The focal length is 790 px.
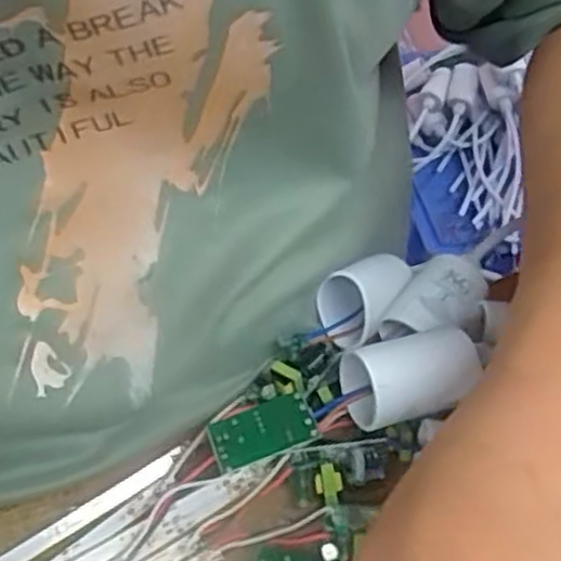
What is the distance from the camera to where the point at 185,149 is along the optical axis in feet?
0.865

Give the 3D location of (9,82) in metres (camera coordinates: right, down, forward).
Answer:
(-0.082, -0.060, 0.235)

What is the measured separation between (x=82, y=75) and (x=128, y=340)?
93mm

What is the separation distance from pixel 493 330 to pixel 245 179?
0.109 meters

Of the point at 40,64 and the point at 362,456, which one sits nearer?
the point at 40,64

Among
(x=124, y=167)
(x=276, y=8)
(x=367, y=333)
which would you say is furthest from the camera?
(x=367, y=333)

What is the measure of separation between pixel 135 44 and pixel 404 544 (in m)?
0.154

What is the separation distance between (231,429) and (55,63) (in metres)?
0.135

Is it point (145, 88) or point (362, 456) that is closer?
point (145, 88)

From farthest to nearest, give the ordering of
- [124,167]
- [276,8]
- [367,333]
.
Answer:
[367,333] → [124,167] → [276,8]

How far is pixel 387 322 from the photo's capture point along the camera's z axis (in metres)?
0.315

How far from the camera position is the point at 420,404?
0.893 feet

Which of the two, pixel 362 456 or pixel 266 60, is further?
pixel 362 456

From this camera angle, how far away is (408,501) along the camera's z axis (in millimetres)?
204

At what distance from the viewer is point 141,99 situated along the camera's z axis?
246 millimetres

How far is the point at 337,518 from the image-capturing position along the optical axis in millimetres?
274

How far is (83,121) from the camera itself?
252mm

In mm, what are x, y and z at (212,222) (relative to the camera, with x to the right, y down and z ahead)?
(-24, -20, 277)

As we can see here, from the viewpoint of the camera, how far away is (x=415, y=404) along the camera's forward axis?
27.1 centimetres

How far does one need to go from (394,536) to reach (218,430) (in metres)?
0.090

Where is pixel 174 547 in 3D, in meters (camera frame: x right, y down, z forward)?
(-0.036, 0.090, 0.273)

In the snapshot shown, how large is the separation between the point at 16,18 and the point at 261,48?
0.071m

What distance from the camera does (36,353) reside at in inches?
10.55
